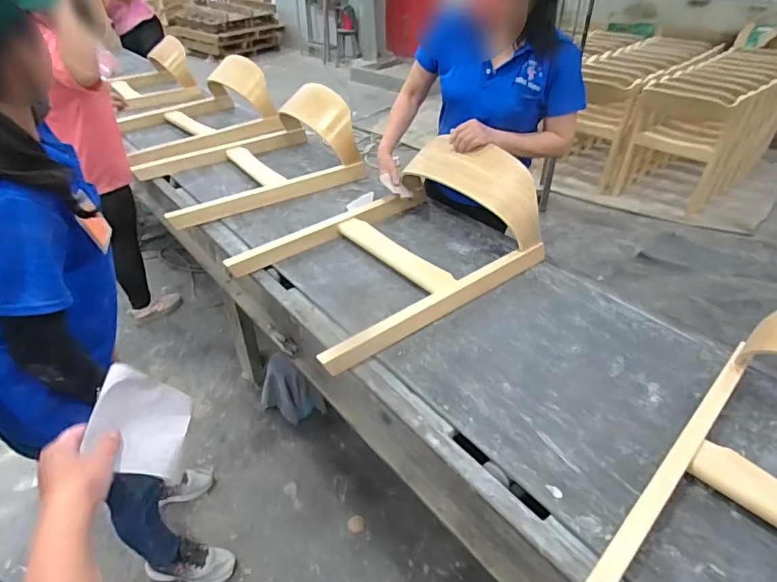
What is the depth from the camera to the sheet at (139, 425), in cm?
55.1
